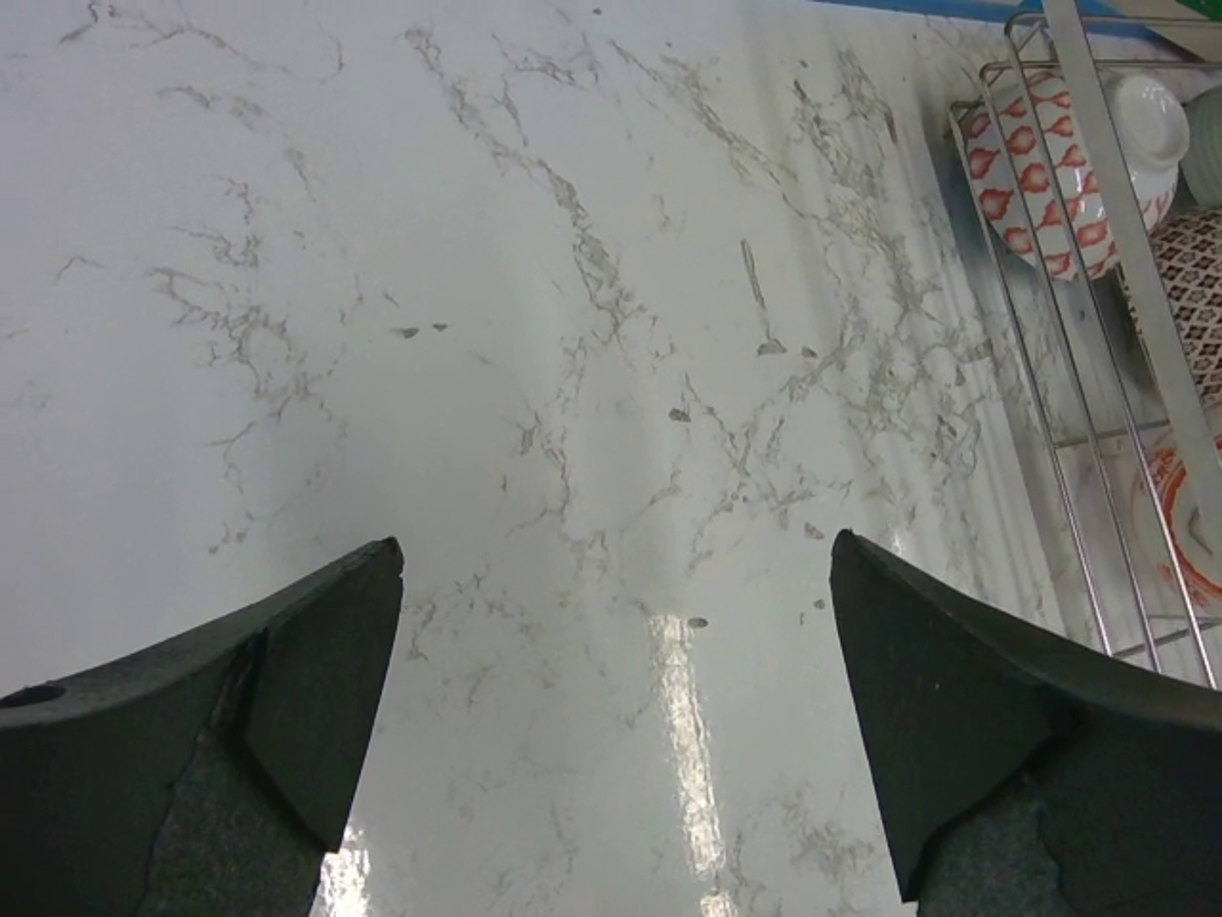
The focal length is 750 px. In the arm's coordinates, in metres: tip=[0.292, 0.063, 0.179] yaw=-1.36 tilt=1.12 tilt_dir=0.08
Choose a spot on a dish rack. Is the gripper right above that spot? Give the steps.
Dish rack: at (1104, 434)
Where the gripper would land: (514, 596)
Offset right in the picture ≈ 0.330 m
Offset up in the picture ≈ 0.092 m
Picture right, in the arm's axes = (cos(yaw), sin(yaw)) = (cos(-1.36), sin(-1.36)) = (0.209, -0.978)
Picture up, in the arm's axes = (-sin(yaw), cos(yaw)) = (0.978, 0.209)
Move = offset right · picture right + offset up · picture up = 0.330 · (0.209, -0.978) + 0.092 · (0.978, 0.209) = (0.159, -0.304) m
Target = tip + move = (0.292, 0.063) + (0.159, -0.304) = (0.451, -0.241) m
Length of the move = √(0.159² + (-0.304)²) = 0.343 m
Lined up (within 0.02 m)? 0.343 ≥ 0.02, so no
